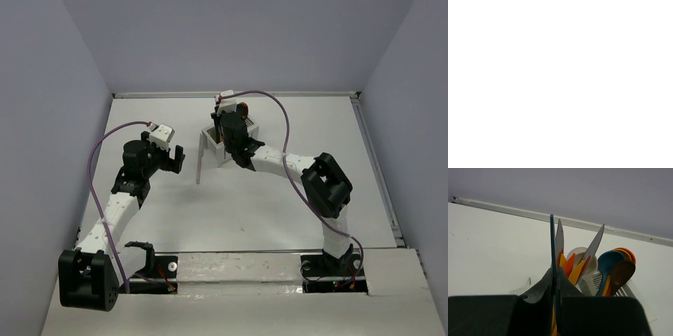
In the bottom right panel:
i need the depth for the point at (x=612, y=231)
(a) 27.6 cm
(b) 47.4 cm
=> (b) 47.4 cm
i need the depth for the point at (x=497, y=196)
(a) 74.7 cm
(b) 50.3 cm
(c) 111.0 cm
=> (b) 50.3 cm
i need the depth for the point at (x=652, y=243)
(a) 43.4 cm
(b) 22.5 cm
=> (a) 43.4 cm
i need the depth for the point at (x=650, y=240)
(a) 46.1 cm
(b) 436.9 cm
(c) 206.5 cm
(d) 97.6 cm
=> (a) 46.1 cm
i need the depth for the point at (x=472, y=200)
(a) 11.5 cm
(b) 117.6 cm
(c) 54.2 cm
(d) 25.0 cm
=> (c) 54.2 cm
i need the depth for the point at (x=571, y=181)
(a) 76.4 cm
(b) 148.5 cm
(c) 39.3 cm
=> (c) 39.3 cm
